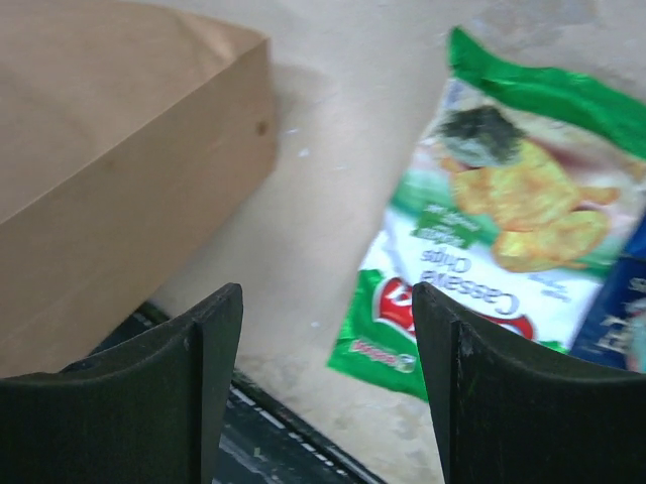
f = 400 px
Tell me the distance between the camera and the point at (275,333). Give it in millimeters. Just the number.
405

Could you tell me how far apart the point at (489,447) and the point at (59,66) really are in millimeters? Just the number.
269

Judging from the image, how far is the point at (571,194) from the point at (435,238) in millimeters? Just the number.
100

